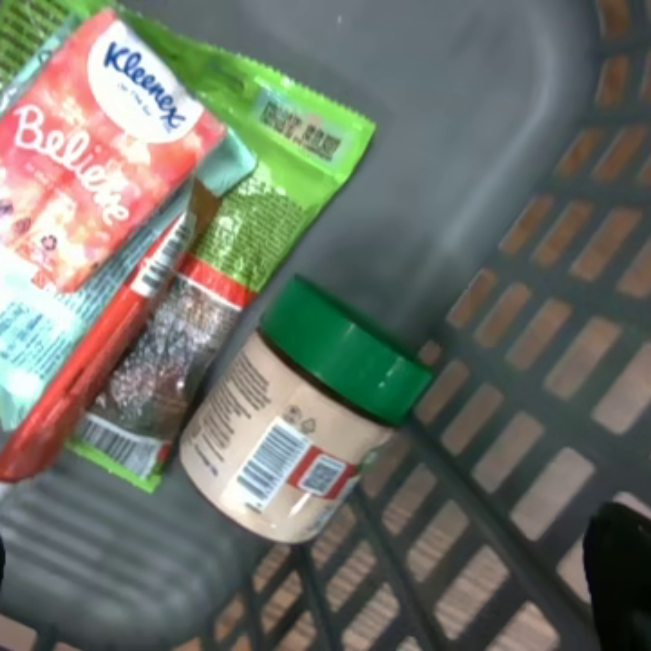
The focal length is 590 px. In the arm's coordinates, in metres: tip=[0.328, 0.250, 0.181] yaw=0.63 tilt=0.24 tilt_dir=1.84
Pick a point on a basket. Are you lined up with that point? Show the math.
Basket: at (603, 207)
Spot straight below the gripper: (266, 350)
Offset right in the image ≈ 0.110 m
Offset up in the image ≈ 0.049 m
Image right, in the arm's axes = (cos(yaw), sin(yaw)) = (cos(0.63), sin(0.63)) = (0.808, 0.589)
Image up, in the arm's axes = (-sin(yaw), cos(yaw)) = (-0.589, 0.808)
Move = offset right × image right + offset up × image up = 0.110 × (0.808, 0.589) + 0.049 × (-0.589, 0.808) = (0.060, 0.104) m
Target = tip + move = (0.328, 0.250) + (0.060, 0.104) = (0.388, 0.354) m
Length of the move = √(0.060² + 0.104²) = 0.120 m
Lined up (within 0.02 m)? 0.120 ≥ 0.02, so no
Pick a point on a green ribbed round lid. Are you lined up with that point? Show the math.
Green ribbed round lid: at (328, 337)
Spot straight below the gripper: (266, 350)
Offset right in the image ≈ 0.020 m
Offset up in the image ≈ 0.007 m
Image right, in the arm's axes = (cos(yaw), sin(yaw)) = (cos(0.63), sin(0.63)) = (0.808, 0.589)
Image up, in the arm's axes = (-sin(yaw), cos(yaw)) = (-0.589, 0.808)
Move = offset right × image right + offset up × image up = 0.020 × (0.808, 0.589) + 0.007 × (-0.589, 0.808) = (0.012, 0.017) m
Target = tip + move = (0.328, 0.250) + (0.012, 0.017) = (0.340, 0.267) m
Length of the move = √(0.012² + 0.017²) = 0.021 m
Lined up (within 0.02 m)? 0.021 ≥ 0.02, so no
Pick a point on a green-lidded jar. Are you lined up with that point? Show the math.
Green-lidded jar: at (320, 387)
Spot straight below the gripper: (266, 350)
Offset right in the image ≈ 0.017 m
Offset up in the image ≈ -0.010 m
Image right, in the arm's axes = (cos(yaw), sin(yaw)) = (cos(0.63), sin(0.63)) = (0.808, 0.589)
Image up, in the arm's axes = (-sin(yaw), cos(yaw)) = (-0.589, 0.808)
Move = offset right × image right + offset up × image up = 0.017 × (0.808, 0.589) + (-0.010) × (-0.589, 0.808) = (0.020, 0.002) m
Target = tip + move = (0.328, 0.250) + (0.020, 0.002) = (0.348, 0.252) m
Length of the move = √(0.020² + 0.002²) = 0.02010 m
Lined up (within 0.02 m)? 0.02010 ≥ 0.02, so no
